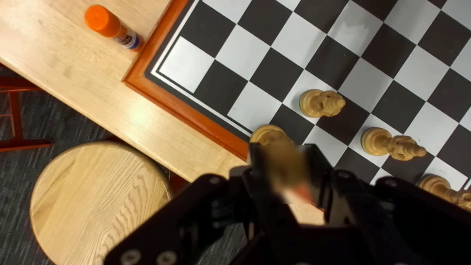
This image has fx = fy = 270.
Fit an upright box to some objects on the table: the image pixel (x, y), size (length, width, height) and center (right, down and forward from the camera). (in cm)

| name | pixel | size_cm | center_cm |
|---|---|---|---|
| orange glue stick | [98, 18] | [2.0, 1.9, 7.8] | [-10.1, -8.9, 24.1] |

